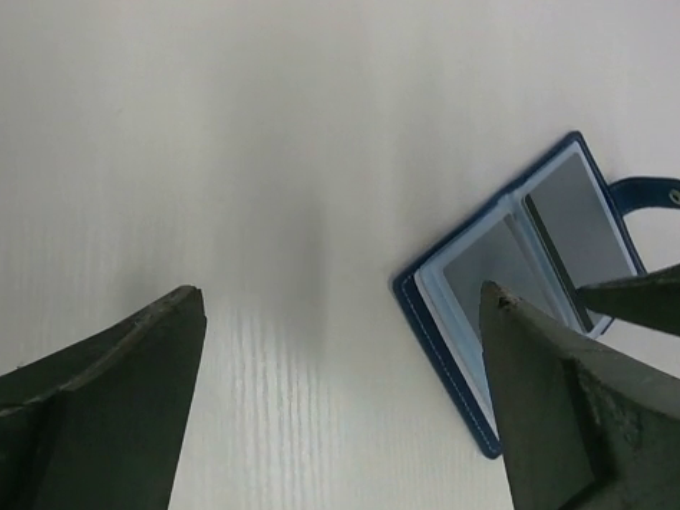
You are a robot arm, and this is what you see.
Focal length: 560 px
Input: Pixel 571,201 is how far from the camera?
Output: 30.1 cm from the camera.
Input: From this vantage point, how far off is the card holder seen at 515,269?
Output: About 27.9 cm from the camera.
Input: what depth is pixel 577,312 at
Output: About 30.0 cm from the camera.
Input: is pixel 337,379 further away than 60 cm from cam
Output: no
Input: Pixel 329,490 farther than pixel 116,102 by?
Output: Estimated 3.6 cm.
